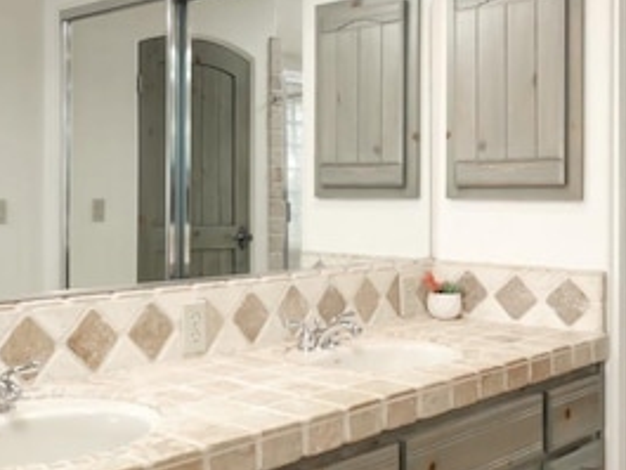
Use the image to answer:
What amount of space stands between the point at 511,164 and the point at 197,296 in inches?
43.4

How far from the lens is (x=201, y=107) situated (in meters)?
2.21

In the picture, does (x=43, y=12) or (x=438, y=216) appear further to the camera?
(x=438, y=216)

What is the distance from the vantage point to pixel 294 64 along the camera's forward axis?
8.25ft

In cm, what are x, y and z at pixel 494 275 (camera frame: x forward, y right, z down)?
(274, 56, 12)

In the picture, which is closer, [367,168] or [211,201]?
[211,201]

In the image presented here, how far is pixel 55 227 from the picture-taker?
6.12 feet

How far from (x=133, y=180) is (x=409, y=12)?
121cm

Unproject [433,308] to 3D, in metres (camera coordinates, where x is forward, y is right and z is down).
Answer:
(2.77, 0.38, 0.23)

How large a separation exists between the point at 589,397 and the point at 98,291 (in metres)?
1.38

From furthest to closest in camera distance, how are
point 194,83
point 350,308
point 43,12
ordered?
1. point 350,308
2. point 194,83
3. point 43,12

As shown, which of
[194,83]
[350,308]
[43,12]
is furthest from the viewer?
[350,308]

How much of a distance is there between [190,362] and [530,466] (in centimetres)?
88

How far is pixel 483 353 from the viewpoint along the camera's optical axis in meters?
2.22

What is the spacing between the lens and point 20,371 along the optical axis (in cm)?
167

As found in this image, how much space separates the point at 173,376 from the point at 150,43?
82 cm

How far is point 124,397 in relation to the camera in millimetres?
1689

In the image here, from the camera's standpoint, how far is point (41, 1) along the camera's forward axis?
1835 mm

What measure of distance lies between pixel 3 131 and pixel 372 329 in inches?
50.3

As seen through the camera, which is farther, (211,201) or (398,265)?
(398,265)

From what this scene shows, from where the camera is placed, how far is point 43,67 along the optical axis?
185 centimetres

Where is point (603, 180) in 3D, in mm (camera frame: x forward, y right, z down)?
(2519, 823, -159)

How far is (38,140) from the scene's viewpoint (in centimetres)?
185
